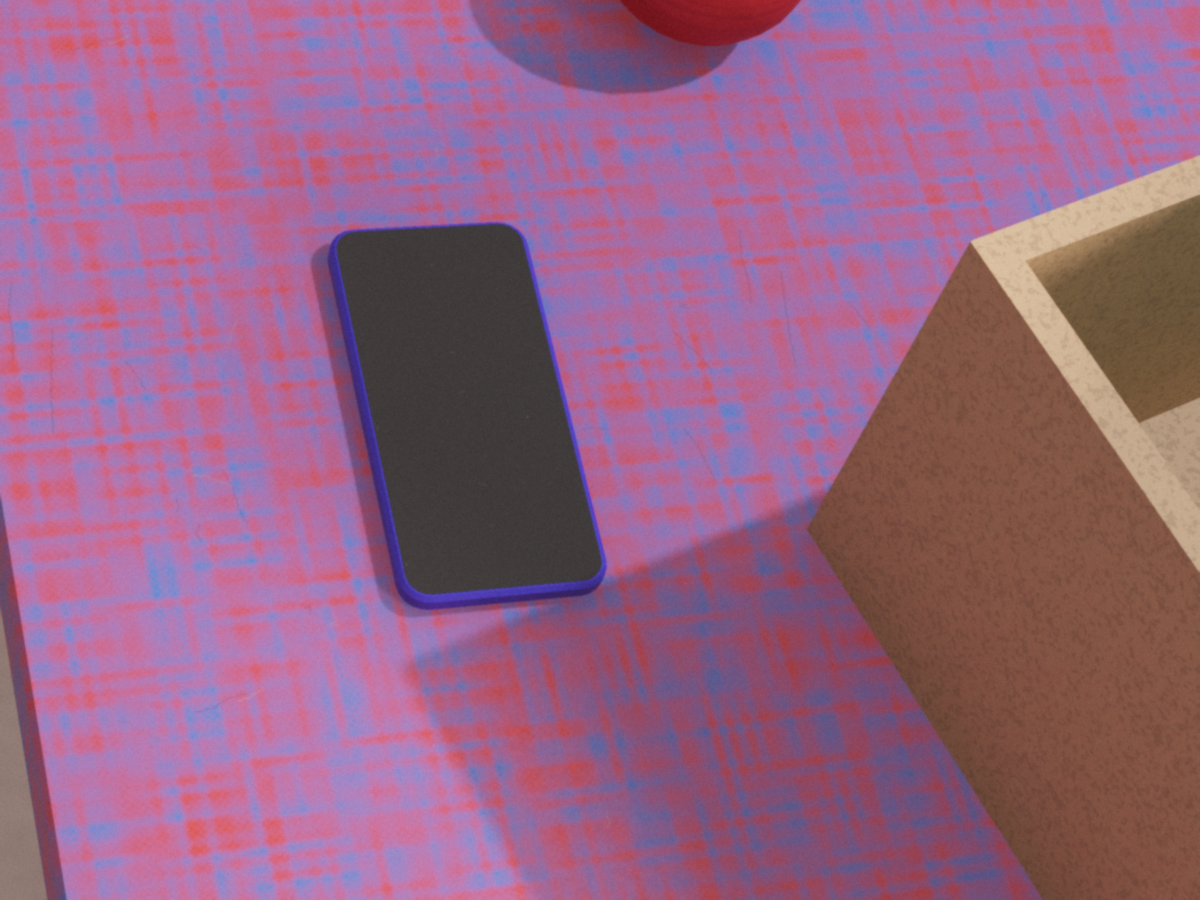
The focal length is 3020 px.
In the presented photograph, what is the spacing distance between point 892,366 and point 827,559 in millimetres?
86

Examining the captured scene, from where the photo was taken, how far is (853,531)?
0.99m

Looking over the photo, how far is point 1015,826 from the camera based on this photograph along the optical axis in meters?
0.96

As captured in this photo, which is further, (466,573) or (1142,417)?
(1142,417)

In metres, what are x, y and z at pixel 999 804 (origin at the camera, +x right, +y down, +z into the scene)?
(0.128, 0.113, 0.966)

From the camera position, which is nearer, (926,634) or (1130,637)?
(1130,637)

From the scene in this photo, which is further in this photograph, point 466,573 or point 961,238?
point 961,238

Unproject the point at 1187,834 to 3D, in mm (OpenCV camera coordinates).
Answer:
(171, 112, 879)

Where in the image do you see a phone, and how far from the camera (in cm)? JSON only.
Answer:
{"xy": [464, 416], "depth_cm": 99.8}

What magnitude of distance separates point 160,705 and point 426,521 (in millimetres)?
107

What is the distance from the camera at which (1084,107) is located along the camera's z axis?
3.748 feet

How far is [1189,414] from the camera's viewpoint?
1073mm

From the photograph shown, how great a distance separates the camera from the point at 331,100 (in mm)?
1064

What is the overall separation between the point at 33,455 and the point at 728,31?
0.972 ft

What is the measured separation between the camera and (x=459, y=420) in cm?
99.7

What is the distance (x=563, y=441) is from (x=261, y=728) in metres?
0.15

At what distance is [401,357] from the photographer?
1.00 m

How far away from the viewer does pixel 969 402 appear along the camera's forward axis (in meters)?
0.90
